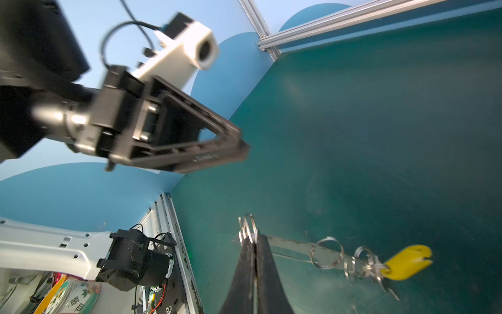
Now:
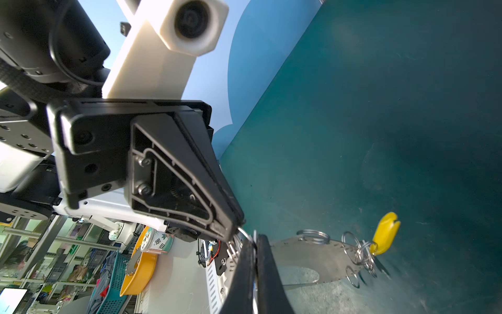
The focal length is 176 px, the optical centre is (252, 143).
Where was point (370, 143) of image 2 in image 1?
[312, 174]
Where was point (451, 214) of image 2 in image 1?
[367, 228]
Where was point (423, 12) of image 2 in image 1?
[342, 81]
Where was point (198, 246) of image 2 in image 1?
[134, 297]
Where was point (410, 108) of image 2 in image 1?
[337, 147]
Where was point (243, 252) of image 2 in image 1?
on the gripper
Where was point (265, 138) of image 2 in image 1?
[223, 169]
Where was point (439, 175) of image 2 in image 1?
[358, 199]
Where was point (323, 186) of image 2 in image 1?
[276, 213]
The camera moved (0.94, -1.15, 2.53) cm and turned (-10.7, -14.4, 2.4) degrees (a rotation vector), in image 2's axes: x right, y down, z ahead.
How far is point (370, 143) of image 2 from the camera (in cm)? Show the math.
Same point in image 1: (312, 174)
Lens distortion: small
Corrected for the turn = (312, 174) rotated by (10.7, 14.4, -2.4) degrees = (367, 139)
Disparity in y = 139 - 143 = -4 px, too small to triangulate
Depth ≈ 28.2 cm
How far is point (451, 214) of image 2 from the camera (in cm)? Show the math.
Same point in image 1: (367, 228)
Lens distortion: small
Corrected for the turn = (367, 228) rotated by (10.7, 14.4, -2.4) degrees = (435, 198)
Disparity in x = 435 - 451 = -16 px
Pixels from centre = 435 - 252 = 183 px
Depth = (focal length × move right - pixels from centre × move ahead) / disparity = (176 × 0.94 - 183 × 2.53) / (-16) = (165.44 - 462.99) / (-16) = -297.55 / (-16) = 18.6 cm
